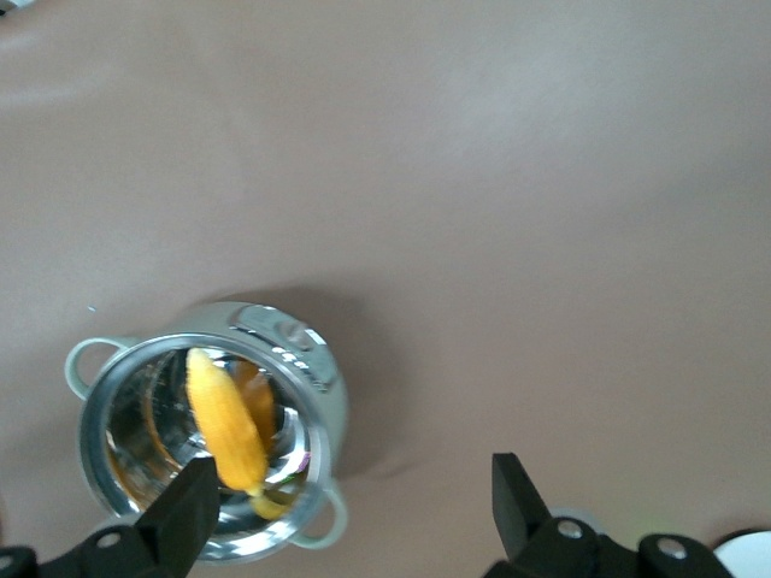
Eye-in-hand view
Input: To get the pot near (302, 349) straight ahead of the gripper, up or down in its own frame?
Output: down
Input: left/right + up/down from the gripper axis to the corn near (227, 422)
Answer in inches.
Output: left 5.7 inches / down 4.0 inches
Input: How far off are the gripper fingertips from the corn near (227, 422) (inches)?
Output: 13.1 inches
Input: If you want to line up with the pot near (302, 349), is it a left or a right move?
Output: left
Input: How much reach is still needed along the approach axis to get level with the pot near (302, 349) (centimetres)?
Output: 28.3 centimetres
